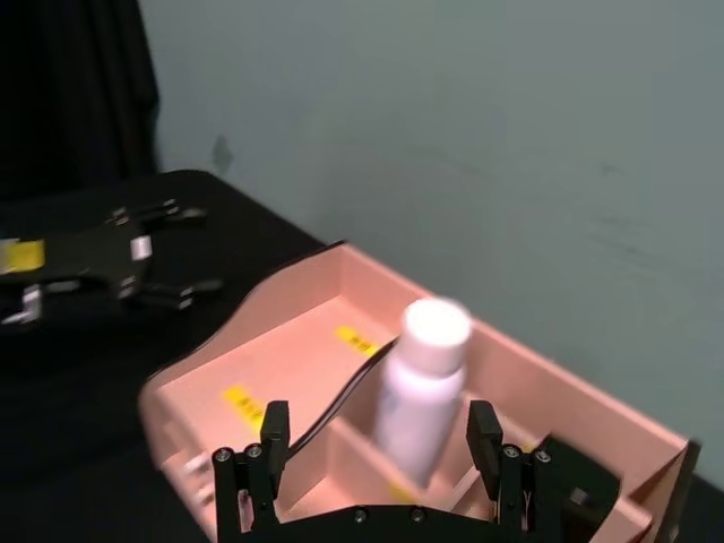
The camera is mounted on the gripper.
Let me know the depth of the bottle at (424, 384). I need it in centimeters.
The bottle at (424, 384) sits about 22.5cm away.
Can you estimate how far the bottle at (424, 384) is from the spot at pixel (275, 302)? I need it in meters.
That's roughly 0.165m.
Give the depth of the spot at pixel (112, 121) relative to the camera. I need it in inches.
Somewhere near 34.7in.
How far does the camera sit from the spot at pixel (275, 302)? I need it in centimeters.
35.3cm from the camera.
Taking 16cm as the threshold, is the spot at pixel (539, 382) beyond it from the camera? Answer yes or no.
yes
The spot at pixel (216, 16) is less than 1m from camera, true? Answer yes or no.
yes
